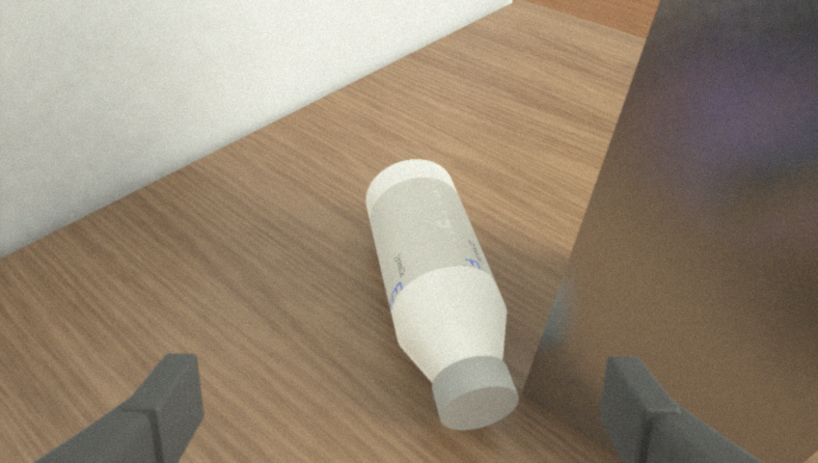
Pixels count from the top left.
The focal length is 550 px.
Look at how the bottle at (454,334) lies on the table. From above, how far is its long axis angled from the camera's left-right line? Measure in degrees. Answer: 78
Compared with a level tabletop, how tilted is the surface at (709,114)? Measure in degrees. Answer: 90
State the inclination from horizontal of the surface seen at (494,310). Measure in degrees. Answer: 47
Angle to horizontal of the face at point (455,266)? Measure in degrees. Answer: 5
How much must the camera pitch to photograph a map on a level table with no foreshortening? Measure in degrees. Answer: 47
